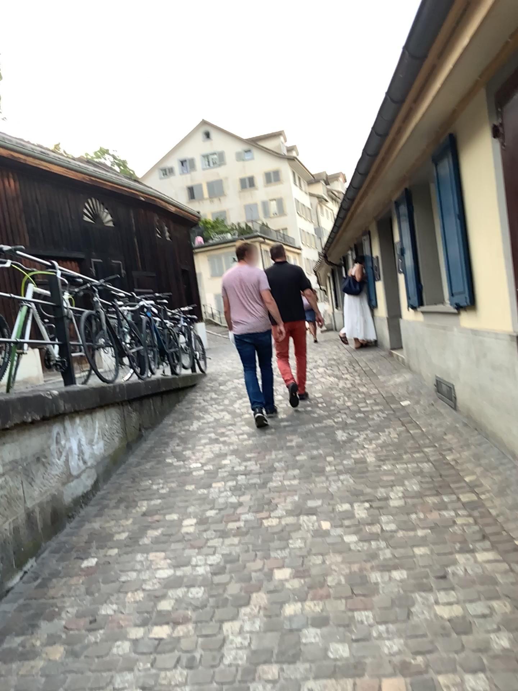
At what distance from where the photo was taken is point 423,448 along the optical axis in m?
4.41

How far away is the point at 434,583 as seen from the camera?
8.54ft

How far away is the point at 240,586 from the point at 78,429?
2.00 metres

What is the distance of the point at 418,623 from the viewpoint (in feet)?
7.66

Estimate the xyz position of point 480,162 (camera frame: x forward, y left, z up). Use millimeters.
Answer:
(3658, -1400, 1154)

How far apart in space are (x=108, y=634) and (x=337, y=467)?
2186mm

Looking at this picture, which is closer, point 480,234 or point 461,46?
point 461,46

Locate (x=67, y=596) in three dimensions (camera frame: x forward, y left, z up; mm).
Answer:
(2922, 978, -1285)

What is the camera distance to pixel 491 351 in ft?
12.7

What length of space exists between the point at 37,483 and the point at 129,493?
34.8 inches

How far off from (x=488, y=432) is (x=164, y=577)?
256 cm

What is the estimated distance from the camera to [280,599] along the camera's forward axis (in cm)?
264

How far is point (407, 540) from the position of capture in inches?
119

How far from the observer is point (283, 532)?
3340 millimetres

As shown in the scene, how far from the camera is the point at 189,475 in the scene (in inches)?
180

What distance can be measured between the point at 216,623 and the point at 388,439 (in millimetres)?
2596

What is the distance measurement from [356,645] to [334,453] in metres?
2.39

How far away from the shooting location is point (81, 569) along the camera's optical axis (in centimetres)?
319

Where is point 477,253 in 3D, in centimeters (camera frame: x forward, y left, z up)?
(396, -150, 62)
